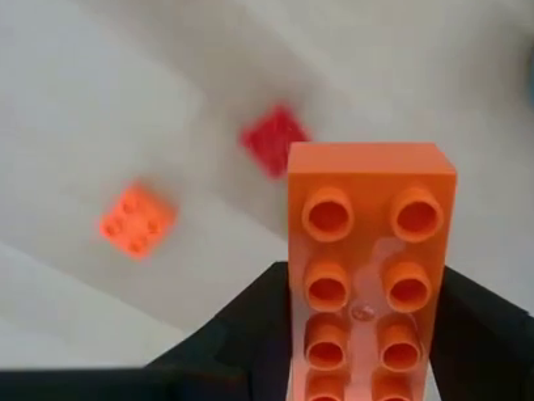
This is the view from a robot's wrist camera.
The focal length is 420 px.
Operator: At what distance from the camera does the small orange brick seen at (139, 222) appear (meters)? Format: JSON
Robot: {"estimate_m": 0.236}
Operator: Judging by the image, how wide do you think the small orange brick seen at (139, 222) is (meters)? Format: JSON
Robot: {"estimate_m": 0.030}
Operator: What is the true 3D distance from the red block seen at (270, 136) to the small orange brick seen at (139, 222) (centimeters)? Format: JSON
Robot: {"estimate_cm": 8.7}
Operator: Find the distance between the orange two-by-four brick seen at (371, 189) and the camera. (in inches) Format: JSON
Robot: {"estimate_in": 3.1}
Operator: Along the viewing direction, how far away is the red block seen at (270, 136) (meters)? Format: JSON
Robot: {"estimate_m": 0.230}
